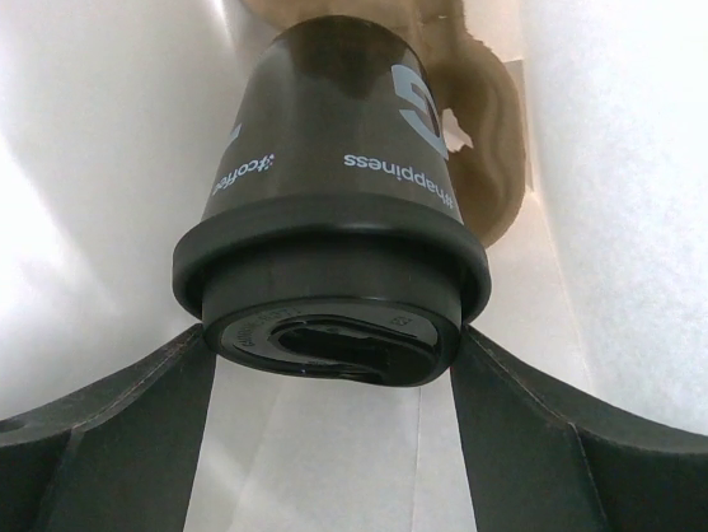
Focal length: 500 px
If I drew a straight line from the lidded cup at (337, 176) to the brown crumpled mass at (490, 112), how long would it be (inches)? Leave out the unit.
5.6

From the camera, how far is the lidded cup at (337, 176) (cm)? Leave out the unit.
11.7

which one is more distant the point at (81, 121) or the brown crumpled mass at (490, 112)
brown crumpled mass at (490, 112)

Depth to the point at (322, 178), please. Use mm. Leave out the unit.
117

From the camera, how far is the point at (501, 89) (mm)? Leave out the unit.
229

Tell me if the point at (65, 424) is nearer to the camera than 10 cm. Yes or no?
Yes.

